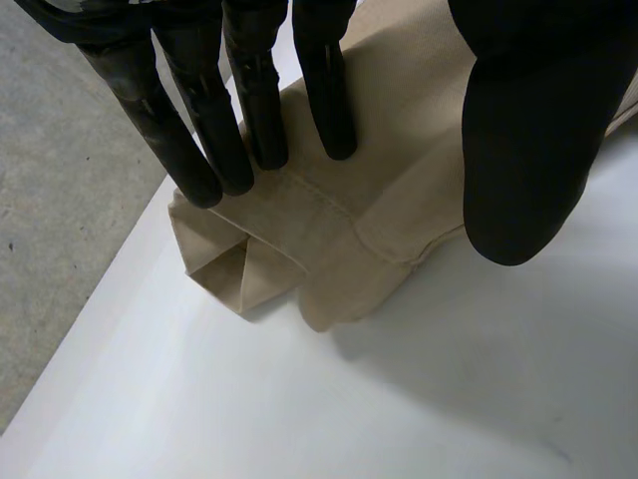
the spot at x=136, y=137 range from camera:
51 centimetres
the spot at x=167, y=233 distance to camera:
41 centimetres
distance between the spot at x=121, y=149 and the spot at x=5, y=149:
12 centimetres
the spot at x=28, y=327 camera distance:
46 centimetres
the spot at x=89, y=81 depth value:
47 centimetres
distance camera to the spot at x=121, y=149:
50 centimetres
